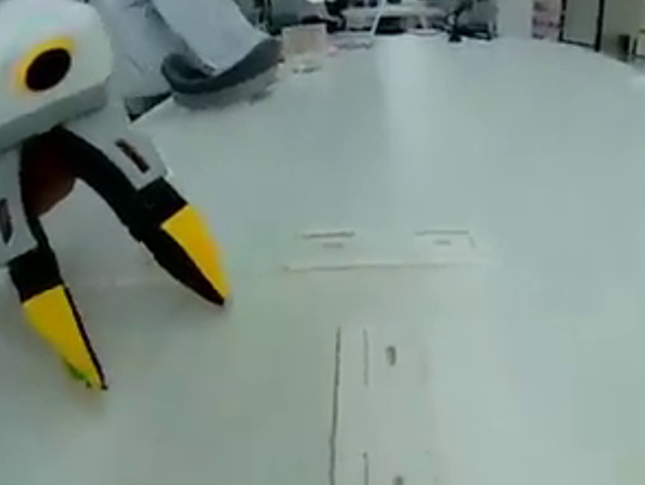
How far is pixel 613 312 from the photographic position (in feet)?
0.614

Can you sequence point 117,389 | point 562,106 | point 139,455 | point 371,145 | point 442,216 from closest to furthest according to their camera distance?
point 139,455, point 117,389, point 442,216, point 371,145, point 562,106

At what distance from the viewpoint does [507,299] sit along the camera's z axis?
203 mm

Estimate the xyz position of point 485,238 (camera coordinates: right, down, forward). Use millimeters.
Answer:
(91, -5, 250)

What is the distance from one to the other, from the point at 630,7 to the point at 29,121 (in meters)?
6.201

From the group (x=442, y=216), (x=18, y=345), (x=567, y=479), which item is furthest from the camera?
(x=442, y=216)

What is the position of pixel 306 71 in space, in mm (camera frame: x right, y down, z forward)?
(-37, -309, 792)

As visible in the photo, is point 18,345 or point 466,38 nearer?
point 18,345

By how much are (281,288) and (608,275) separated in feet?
0.564

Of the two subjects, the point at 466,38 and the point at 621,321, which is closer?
the point at 621,321

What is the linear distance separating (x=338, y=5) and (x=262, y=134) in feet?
17.901

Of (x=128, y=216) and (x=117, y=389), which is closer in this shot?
(x=117, y=389)

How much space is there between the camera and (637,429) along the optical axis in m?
0.131

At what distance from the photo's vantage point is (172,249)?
217 millimetres

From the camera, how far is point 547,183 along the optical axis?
12.42 inches

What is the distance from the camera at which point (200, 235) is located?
21.6 cm

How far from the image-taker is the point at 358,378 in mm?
170

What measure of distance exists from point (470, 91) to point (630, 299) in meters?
0.463

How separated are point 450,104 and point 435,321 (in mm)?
400

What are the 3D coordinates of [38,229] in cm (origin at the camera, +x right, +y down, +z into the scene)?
(-13.1, -1.4, 18.5)

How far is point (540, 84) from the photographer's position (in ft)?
2.171

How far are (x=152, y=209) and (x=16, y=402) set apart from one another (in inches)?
4.51

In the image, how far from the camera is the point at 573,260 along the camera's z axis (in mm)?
227
